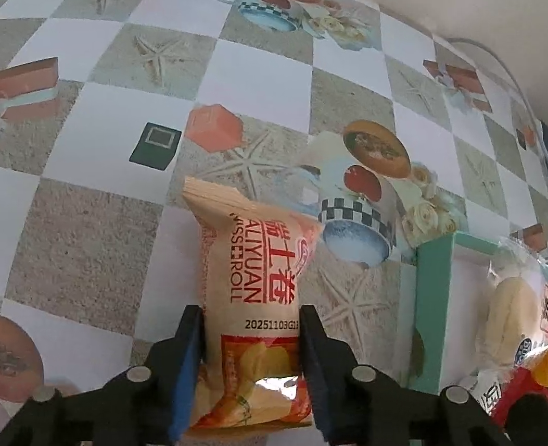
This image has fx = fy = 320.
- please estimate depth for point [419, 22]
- 0.283 meters.
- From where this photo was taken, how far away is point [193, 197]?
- 0.112 meters.
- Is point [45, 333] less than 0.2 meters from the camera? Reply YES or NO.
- YES.
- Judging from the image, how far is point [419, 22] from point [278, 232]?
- 0.332 meters.
